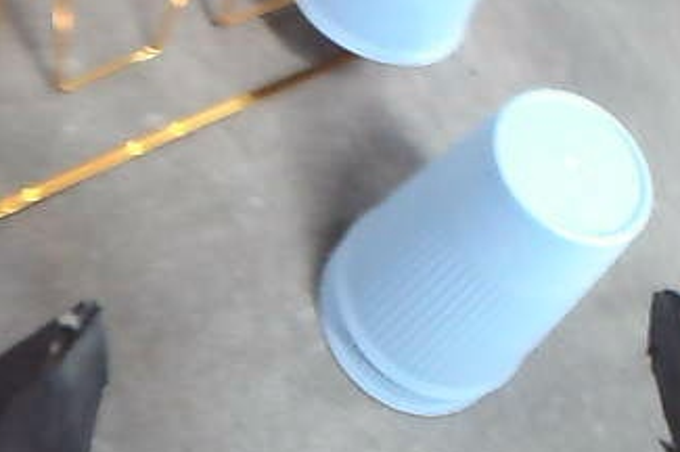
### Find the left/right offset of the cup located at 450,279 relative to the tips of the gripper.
2.2cm right

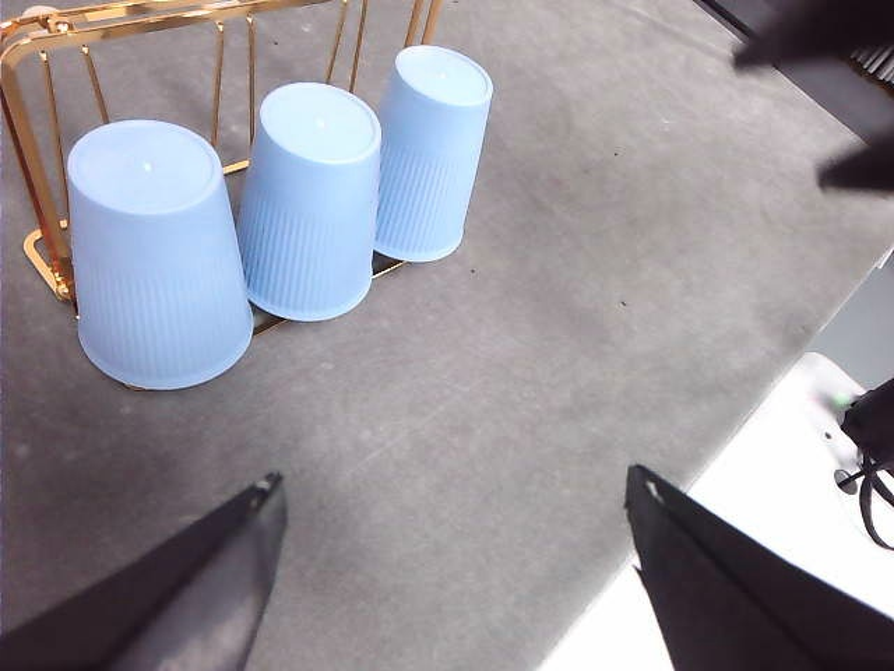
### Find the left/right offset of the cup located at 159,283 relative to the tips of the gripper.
12.6cm left

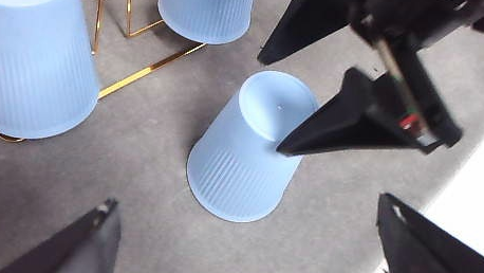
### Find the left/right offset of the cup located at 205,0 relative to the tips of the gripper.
3.6cm left

